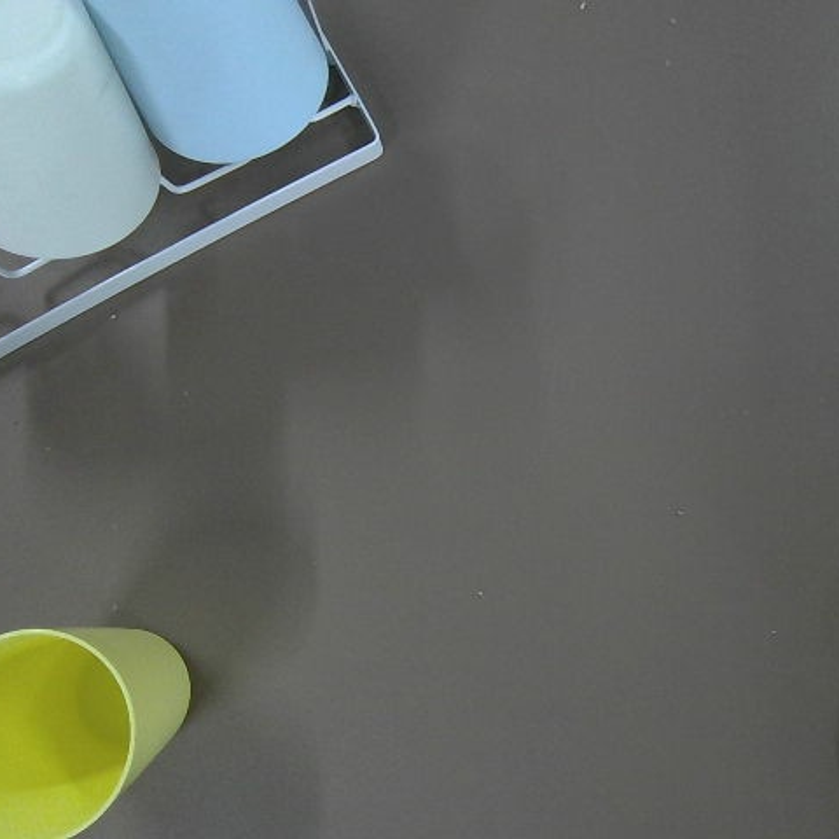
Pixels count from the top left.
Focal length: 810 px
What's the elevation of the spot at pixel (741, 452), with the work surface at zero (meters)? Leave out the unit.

0.000

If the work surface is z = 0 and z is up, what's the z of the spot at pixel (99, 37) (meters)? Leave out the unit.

0.134

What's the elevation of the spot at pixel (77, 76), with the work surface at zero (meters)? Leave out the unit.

0.142

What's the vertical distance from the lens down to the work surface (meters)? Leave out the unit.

0.387

